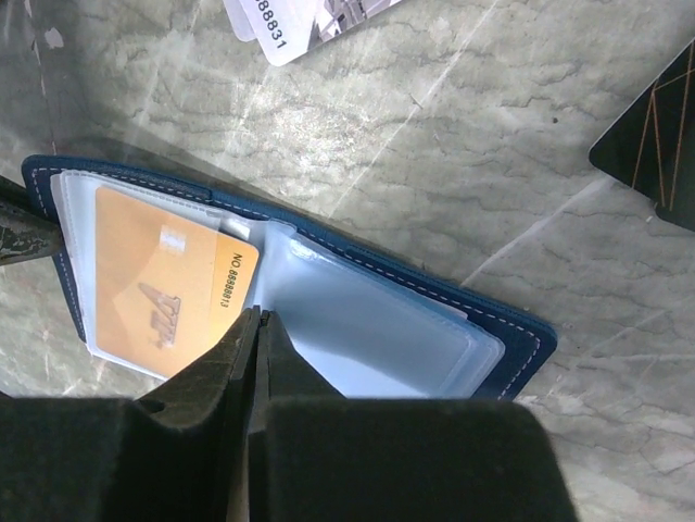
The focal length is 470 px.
distance, fingertips to the white card at pixel [293, 24] - 3 inches
the wallet at pixel [399, 334] left or right of hand - right
